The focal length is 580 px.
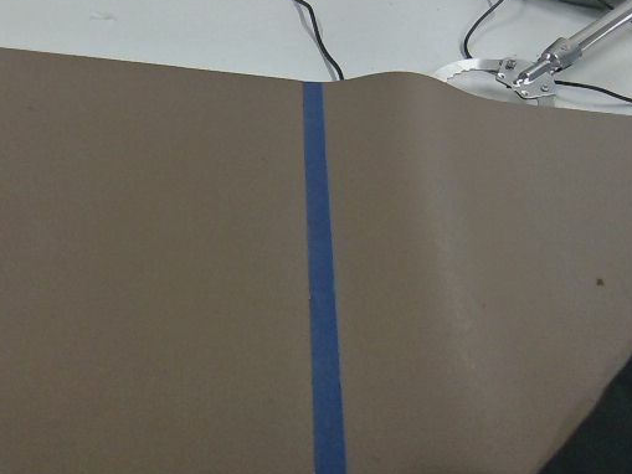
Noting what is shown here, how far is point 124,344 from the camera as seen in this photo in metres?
0.196

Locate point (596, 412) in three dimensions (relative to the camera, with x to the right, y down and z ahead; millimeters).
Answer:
(100, 63, 207)

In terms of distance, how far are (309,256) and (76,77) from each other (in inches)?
5.78

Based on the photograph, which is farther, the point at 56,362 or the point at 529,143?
the point at 529,143

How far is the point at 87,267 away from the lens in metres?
0.213

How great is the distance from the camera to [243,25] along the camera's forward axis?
1.673 ft

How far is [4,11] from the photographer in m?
0.467

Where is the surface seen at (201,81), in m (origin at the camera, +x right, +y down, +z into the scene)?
(-0.057, -0.078, 0.287)

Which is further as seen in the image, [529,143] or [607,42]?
[607,42]

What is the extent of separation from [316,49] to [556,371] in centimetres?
37.3

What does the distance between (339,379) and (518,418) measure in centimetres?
6.4

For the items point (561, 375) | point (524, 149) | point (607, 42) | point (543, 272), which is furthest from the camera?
point (607, 42)

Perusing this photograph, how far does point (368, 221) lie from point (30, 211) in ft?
0.445

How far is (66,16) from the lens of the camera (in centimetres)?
47.6

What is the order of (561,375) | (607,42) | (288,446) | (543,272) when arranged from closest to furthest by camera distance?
1. (288,446)
2. (561,375)
3. (543,272)
4. (607,42)

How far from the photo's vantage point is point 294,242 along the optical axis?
0.768 ft

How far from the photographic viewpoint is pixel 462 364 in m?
0.211

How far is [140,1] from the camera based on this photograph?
506 mm

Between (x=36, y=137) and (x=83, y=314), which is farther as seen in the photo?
(x=36, y=137)

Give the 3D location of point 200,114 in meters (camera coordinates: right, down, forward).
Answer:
(-0.054, -0.058, 0.272)

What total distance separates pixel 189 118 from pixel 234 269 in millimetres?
88

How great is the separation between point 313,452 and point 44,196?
145mm

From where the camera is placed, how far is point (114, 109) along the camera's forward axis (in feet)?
0.872
